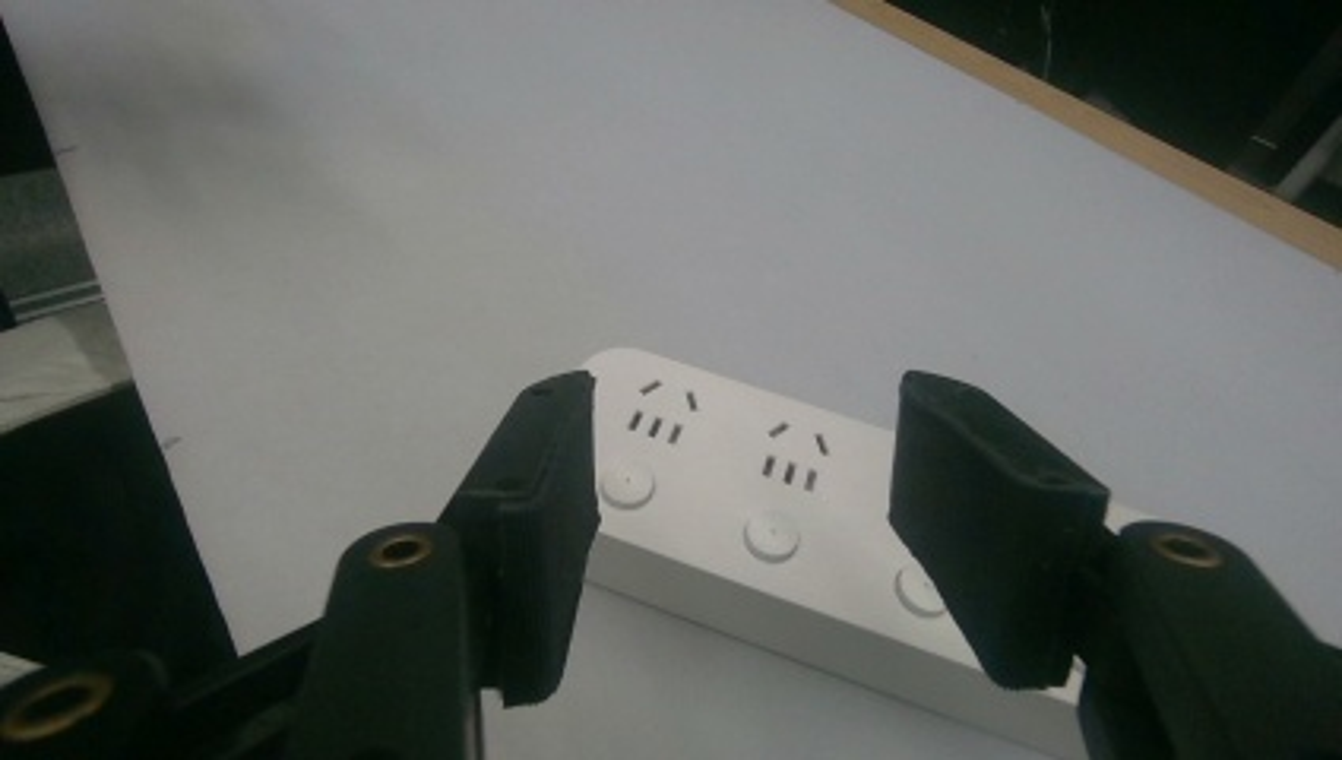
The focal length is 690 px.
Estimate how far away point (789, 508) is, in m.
0.19
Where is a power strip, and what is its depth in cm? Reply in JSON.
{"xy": [748, 539], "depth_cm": 18.4}
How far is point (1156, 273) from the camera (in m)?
0.35
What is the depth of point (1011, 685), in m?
0.08
